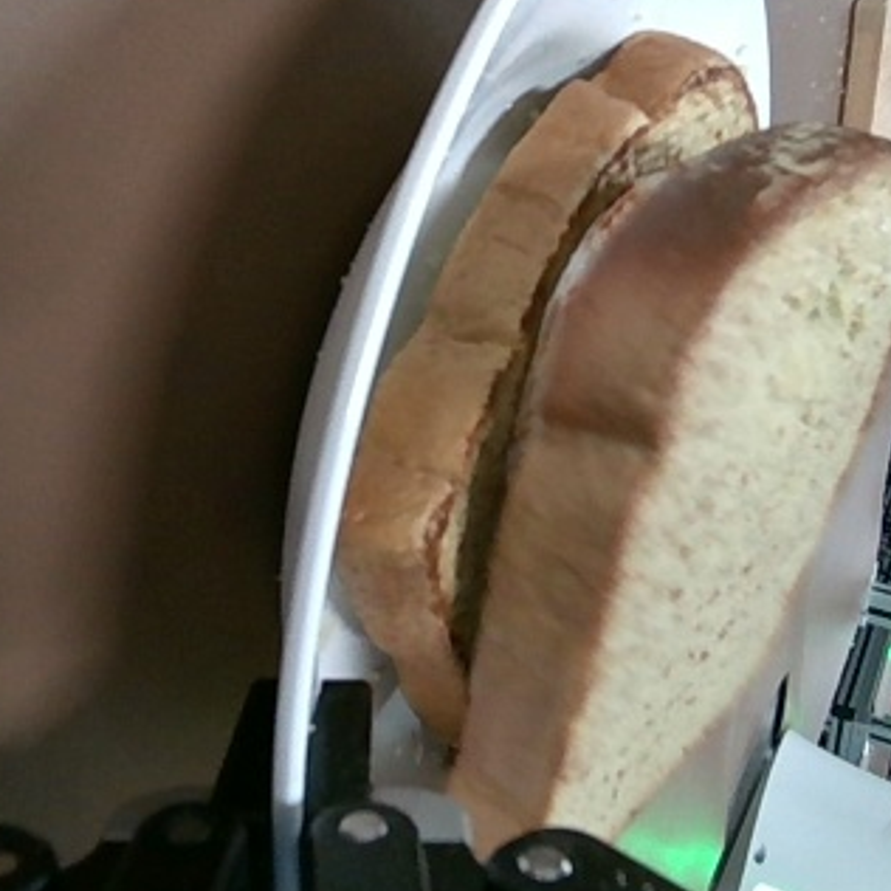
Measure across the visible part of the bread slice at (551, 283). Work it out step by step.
True span ≈ 10.7 cm
Opposite edges: (377, 642), (671, 38)
Span in pixels = √((671 − 377)² + (642 − 38)²) = 672 px
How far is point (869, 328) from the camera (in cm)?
18.5
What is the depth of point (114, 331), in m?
0.14
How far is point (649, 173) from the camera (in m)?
0.17
